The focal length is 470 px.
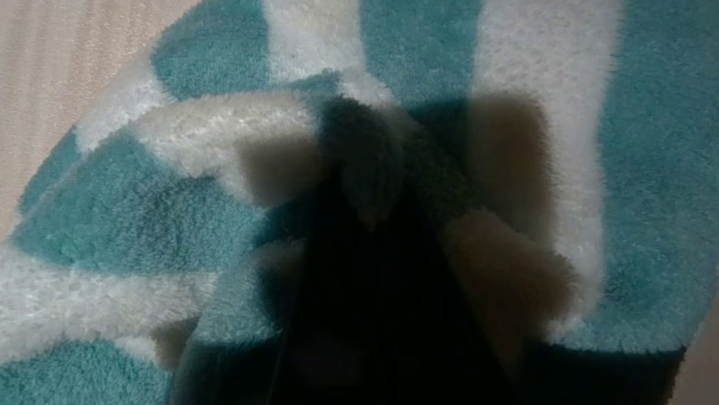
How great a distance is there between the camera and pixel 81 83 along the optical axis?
0.504ft

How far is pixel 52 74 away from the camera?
15.2 centimetres

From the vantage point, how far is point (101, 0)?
0.15 m

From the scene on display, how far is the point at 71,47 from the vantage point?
15.2cm

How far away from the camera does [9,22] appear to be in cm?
14.9

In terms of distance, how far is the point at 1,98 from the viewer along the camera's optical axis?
0.496 ft

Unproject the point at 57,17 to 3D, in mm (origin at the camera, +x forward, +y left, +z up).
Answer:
(151, 102, 63)

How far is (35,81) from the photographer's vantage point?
0.15 meters

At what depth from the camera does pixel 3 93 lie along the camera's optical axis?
0.15 m

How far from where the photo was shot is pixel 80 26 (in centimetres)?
15.2
